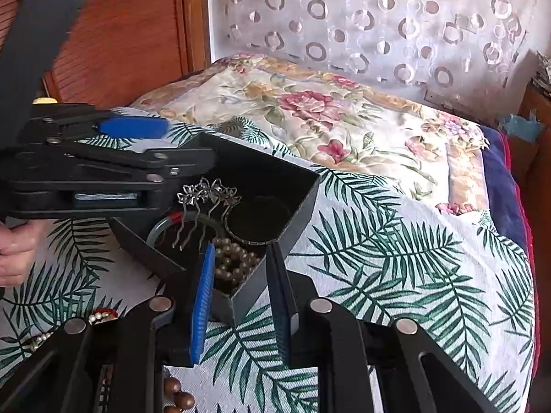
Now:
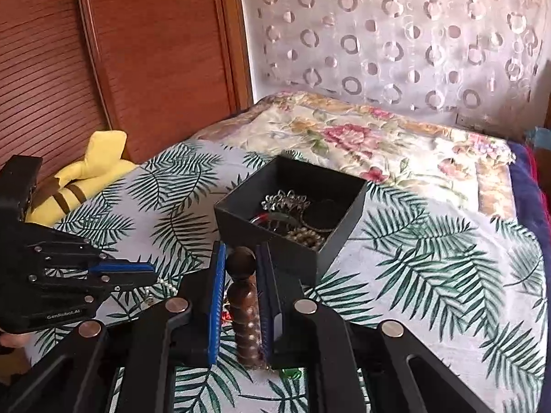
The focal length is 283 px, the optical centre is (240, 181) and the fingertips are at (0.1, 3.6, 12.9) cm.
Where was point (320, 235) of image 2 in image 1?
[248, 251]
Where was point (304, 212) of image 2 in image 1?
[231, 214]
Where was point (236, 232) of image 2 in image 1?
[131, 244]
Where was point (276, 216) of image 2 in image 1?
[193, 216]
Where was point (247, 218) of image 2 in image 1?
[152, 222]
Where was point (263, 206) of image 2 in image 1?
[179, 199]
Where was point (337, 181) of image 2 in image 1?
[284, 169]
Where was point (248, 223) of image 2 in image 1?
[142, 240]
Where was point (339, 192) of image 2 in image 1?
[285, 183]
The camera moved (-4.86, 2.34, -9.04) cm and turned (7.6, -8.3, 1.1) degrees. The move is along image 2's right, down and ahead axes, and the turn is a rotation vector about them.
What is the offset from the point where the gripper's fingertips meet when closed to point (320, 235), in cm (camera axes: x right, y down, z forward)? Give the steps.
In image 1: (248, 251)
Lens distortion: small
With the camera's turn undone = (248, 251) rotated by (-7.6, 8.3, -1.1) degrees = (293, 293)
Disparity in y = 293 − 235 = 58 px
Pixels from centre = 293 − 181 = 112 px
Depth = (focal length × move down − pixels from centre × move ahead) ÷ disparity = (283 × 2.34 − 112 × (-9.04)) ÷ 58 = (662.22 − (-1012.48)) ÷ 58 = 1674.7 ÷ 58 = 28.9 cm
Right of the camera ≈ 8.4 cm
Down from the camera ≈ 5.7 cm
From the fingertips = (right, down, depth) − fingertips = (8.4, 5.7, 28.9) − (0.1, 3.6, 12.9) = (8.3, 2.1, 16.0) cm
If I closed now, would that point be between the fingertips? no
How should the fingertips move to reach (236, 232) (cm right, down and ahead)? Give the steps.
In image 1: (131, 244)
Lens distortion: too large to triangulate
Depth ≈ 29.4 cm
Right of the camera = (x − centre x) × depth ÷ focal length = (236 − 240) × 29.4 ÷ 283 = -0.4 cm
Down from the camera = (y − centre y) × depth ÷ focal length = (232 − 181) × 29.4 ÷ 283 = 5.3 cm
From the fingertips = (right, down, depth) − fingertips = (-0.4, 5.3, 29.4) − (0.1, 3.6, 12.9) = (-0.5, 1.7, 16.5) cm
If I closed now, would that point be between the fingertips? no
